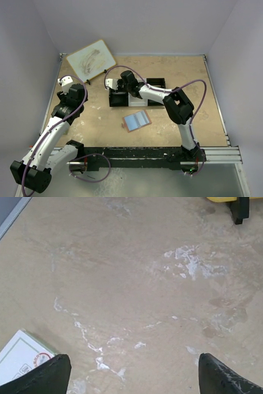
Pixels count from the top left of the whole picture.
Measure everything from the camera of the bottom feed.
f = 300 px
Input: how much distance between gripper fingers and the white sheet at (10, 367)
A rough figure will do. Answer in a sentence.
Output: Measured at the fingertips, my distance to the white sheet at (10, 367) is 20 centimetres.
